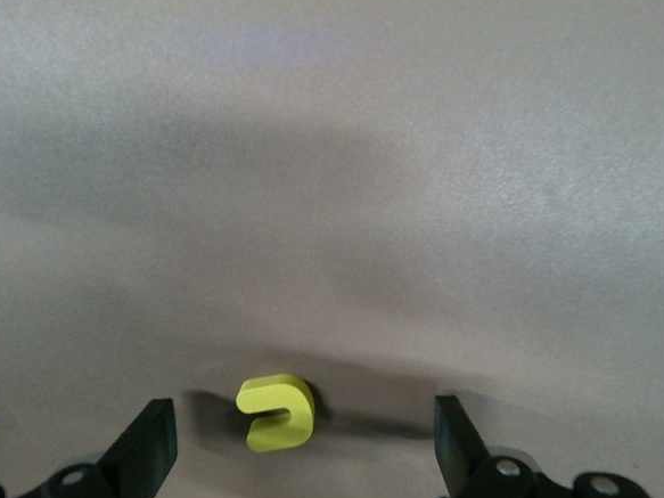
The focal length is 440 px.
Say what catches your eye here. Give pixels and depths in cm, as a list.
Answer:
- yellow hook-shaped letter (300,415): 14.7 cm

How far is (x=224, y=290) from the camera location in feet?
0.48

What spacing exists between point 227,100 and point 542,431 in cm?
15.2

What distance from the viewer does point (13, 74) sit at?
0.456 feet

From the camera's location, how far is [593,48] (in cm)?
12.9

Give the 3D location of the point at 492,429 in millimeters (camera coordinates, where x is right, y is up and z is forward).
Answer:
(55, -62, 151)

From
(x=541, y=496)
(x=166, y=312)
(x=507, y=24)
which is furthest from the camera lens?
(x=166, y=312)

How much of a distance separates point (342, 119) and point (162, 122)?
0.06 meters

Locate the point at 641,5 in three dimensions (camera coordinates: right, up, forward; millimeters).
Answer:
(91, 72, 127)

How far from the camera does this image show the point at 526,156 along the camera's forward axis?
5.34 inches

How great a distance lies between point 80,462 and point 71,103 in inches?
4.95

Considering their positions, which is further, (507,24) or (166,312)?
(166,312)

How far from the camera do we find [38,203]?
14.5 centimetres

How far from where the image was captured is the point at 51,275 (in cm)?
14.9

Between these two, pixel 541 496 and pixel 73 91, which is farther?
pixel 73 91

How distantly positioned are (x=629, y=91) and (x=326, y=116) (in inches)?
3.63

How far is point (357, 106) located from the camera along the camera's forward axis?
0.445 feet

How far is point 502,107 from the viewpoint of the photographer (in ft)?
0.44
